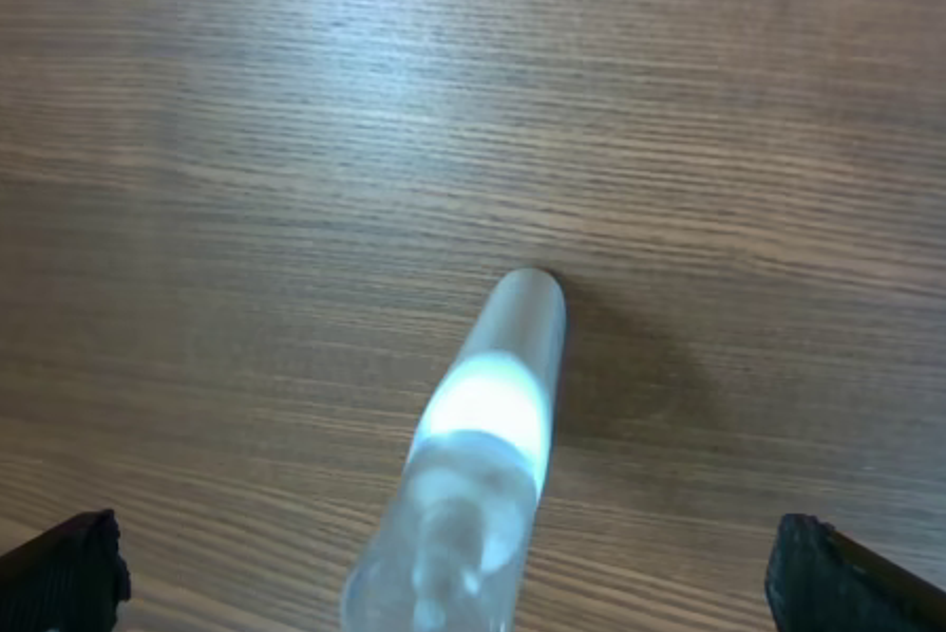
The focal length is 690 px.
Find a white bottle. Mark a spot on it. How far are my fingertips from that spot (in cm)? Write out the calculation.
Where the fingertips would meet: pixel (442, 546), depth: about 9.5 cm
White bottle: pixel (431, 588), depth: about 12.2 cm
Forward = object depth - fingertip depth = 12.2 - 9.5 = 2.7 cm
Right of the fingertips: about -0.2 cm
Down from the fingertips: about 1.7 cm
Straight-line distance = sqrt(forward^2 + right^2 + down^2) = sqrt(2.7^2 + (-0.2)^2 + 1.7^2) = 3.2 cm
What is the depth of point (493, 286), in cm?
24.3
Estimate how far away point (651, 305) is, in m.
0.23
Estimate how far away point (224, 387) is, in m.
0.28
